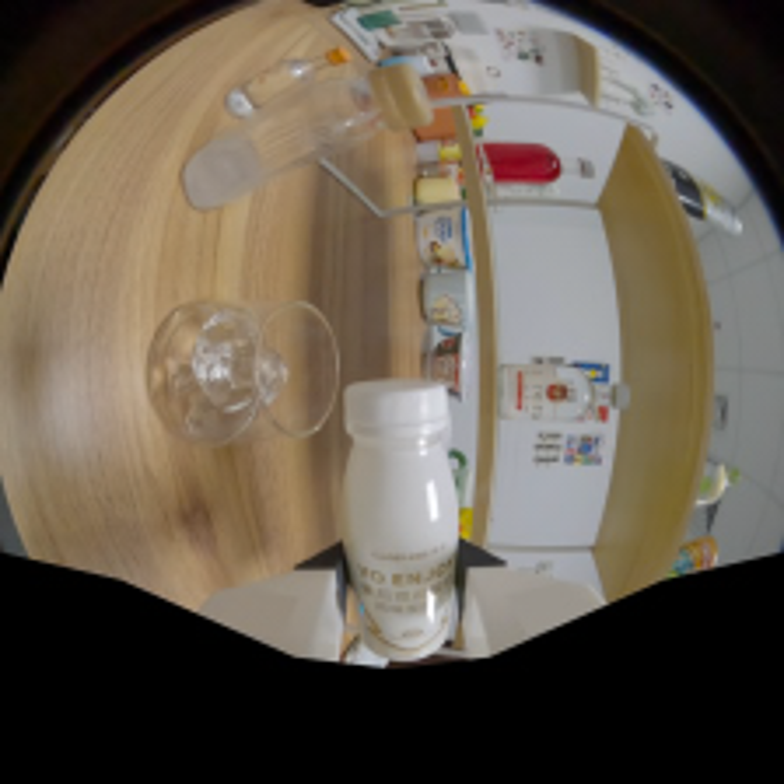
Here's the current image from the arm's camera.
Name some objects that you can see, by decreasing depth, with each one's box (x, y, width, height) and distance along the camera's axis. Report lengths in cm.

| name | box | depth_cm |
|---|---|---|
| yellow container | [438, 144, 24, 17] | 54.6 |
| yellow container | [413, 178, 49, 25] | 54.3 |
| clear bottle with label | [500, 364, 98, 56] | 18.0 |
| red bottle | [483, 144, 81, 42] | 16.6 |
| wooden shelf | [452, 108, 45, 438] | 16.2 |
| clear wine glass | [147, 301, 193, 143] | 11.3 |

